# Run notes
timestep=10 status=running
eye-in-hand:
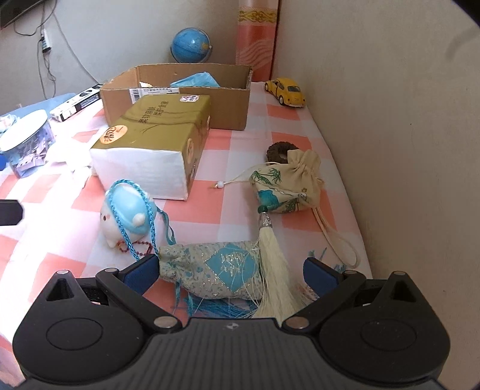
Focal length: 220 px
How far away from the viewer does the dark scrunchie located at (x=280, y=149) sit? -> Depth: 256 millimeters.
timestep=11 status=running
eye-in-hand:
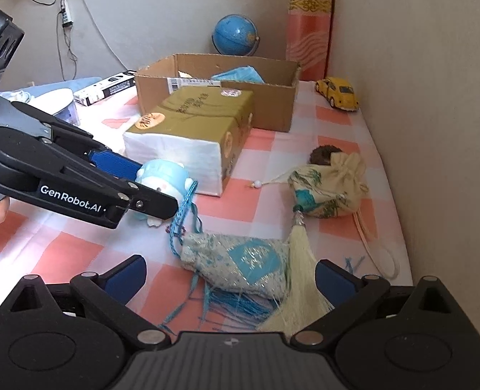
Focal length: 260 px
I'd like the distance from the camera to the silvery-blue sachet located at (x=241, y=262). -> It's roughly 166 millimeters from the lens.
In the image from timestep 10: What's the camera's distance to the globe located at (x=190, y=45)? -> Somewhere near 868 millimeters.
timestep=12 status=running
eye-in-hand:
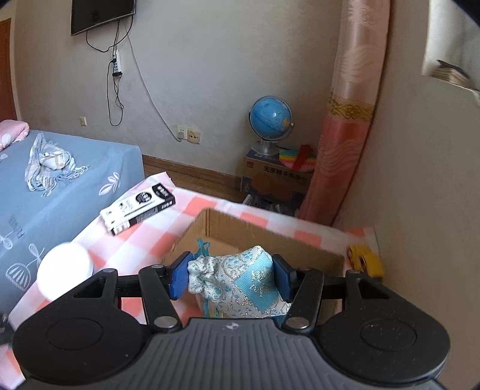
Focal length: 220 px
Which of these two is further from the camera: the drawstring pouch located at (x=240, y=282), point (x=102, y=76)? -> Point (x=102, y=76), by depth.
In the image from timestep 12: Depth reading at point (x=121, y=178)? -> About 827 millimeters from the camera.
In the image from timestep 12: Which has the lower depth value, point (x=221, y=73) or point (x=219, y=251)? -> Looks like point (x=219, y=251).
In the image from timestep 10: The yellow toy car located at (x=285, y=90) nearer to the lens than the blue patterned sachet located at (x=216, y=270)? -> nope
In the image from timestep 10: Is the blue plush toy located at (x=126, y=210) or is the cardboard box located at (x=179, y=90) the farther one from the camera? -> The cardboard box, it's more distant.
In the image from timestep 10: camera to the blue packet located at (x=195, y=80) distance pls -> It's 299 millimeters away.
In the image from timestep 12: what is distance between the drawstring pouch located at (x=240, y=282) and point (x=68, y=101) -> It comes to 2299 millimeters.
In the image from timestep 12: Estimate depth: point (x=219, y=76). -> It's roughly 1071 millimeters from the lens.
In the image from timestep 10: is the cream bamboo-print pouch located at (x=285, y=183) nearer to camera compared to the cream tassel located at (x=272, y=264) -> nope
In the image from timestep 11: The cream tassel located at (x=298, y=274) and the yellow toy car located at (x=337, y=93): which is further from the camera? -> Farther: the yellow toy car
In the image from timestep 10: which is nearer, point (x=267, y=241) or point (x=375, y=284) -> Point (x=375, y=284) is closer.
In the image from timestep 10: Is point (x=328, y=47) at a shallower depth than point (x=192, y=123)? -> nope
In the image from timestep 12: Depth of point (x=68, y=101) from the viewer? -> Maybe 1502 millimeters.
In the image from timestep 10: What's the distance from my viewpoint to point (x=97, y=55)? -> About 993 millimeters from the camera.
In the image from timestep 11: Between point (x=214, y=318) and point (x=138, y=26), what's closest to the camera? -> That would be point (x=214, y=318).
